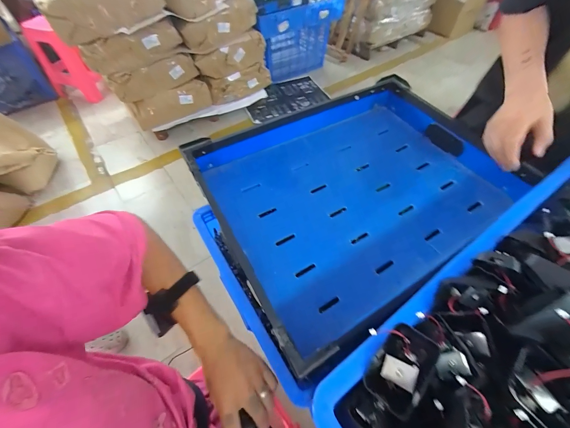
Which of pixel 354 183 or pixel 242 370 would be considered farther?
pixel 354 183

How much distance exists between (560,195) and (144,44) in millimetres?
1889

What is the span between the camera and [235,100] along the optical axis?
1897 mm

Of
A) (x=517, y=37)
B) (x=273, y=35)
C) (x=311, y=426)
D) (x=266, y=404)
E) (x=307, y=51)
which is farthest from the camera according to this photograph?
(x=307, y=51)

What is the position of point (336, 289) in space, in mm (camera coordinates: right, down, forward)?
(94, 137, 449)

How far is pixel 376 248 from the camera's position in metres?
0.495

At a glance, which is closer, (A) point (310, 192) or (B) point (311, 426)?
(A) point (310, 192)

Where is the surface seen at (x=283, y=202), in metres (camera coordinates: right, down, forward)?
(-0.003, -0.026, 0.543)

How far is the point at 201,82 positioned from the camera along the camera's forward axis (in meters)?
1.658

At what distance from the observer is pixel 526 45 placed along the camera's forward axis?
1.461 ft

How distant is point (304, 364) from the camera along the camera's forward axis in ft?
1.038

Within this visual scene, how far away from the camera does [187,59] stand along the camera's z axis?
1.557 meters

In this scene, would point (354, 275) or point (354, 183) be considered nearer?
point (354, 275)

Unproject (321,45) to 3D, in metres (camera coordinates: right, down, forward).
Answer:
(0.358, -1.648, 2.404)

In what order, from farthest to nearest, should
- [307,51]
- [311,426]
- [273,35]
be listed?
[307,51], [273,35], [311,426]

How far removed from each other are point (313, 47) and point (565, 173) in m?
2.555

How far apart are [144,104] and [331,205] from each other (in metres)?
1.589

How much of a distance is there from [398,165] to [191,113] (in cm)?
160.6

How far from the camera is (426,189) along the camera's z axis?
58.7 centimetres

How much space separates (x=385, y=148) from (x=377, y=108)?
0.152 metres

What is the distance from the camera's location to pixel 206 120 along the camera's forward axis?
6.073 feet

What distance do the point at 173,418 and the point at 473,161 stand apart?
80.1 cm

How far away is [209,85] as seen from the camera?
1.723 m
